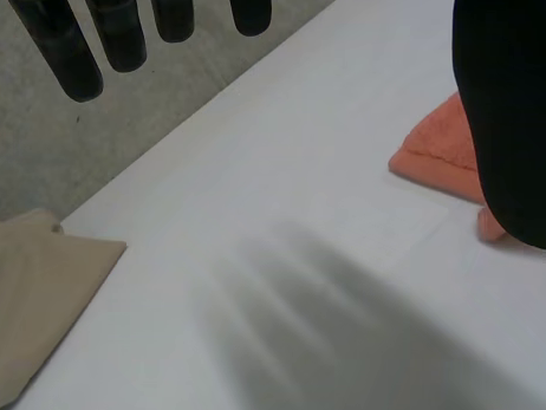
Give the depth of the point at column 115, row 137 relative to the camera. A rough figure will do.
Answer: 69cm
What's the distance to the point at column 2, row 145 from the camera position? A rough figure will do.
Answer: 63cm
Please determine how far apart the point at column 31, row 206 and the point at column 115, row 137 are. A rough figure will do.
Answer: 16cm
Is it the point at column 122, row 125 or the point at column 215, row 177 that's closer to the camera?
Answer: The point at column 215, row 177
The point at column 31, row 206 and the point at column 254, row 294: which one is nearer to the camera?
Answer: The point at column 254, row 294
depth from camera for the point at column 325, row 195
A rough figure will do.
Answer: 33cm
Determine the distance from the point at column 215, row 177 to the point at column 325, row 195. A rough figure will do.
Answer: 17cm
What is the true 3D distance from the point at column 2, row 145 to the point at column 254, row 294? A rough figure will do.
Answer: 52cm
